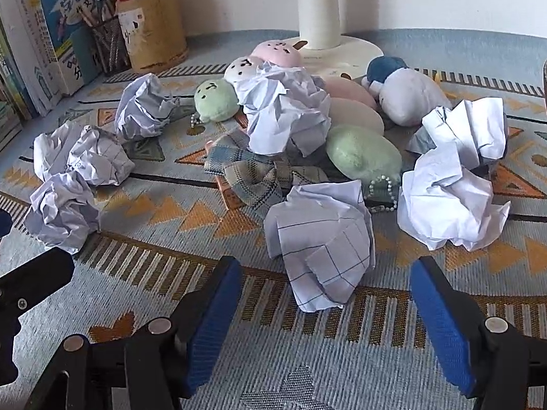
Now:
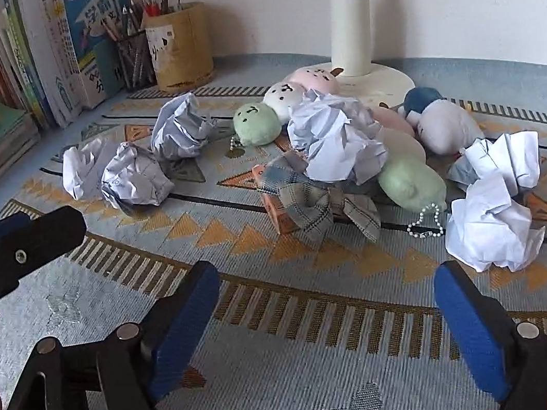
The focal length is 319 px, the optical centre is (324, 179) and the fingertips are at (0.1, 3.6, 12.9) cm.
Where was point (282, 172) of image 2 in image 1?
[226, 150]
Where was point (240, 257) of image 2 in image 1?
[188, 234]
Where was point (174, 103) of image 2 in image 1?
[136, 83]
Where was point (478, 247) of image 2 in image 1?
[426, 222]
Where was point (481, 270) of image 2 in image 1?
[433, 248]
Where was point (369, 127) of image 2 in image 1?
[310, 97]
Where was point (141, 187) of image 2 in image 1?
[101, 168]
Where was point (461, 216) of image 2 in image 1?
[408, 189]
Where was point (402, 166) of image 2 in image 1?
[350, 136]
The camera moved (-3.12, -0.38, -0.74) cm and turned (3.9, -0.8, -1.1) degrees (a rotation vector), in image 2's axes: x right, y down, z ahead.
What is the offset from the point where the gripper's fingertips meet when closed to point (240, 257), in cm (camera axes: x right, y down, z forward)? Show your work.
Match in image 1: (188, 234)
Lens distortion: too large to triangulate
Depth ≈ 19.1 cm
Right of the camera ≈ -5.2 cm
Down from the camera ≈ 4.9 cm
Offset = (right, down, depth) - fingertips = (-5.2, 4.9, 19.1) - (0.1, 3.6, 12.9) = (-5.3, 1.3, 6.2) cm
If I closed now, would that point be between the fingertips? no
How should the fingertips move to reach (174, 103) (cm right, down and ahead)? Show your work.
Match in image 1: (136, 83)
Lens distortion: too large to triangulate
Depth ≈ 26.1 cm
Right of the camera ≈ -13.5 cm
Down from the camera ≈ -6.9 cm
Offset = (right, down, depth) - fingertips = (-13.5, -6.9, 26.1) - (0.1, 3.6, 12.9) = (-13.6, -10.5, 13.2) cm
If I closed now, would that point be between the fingertips? no
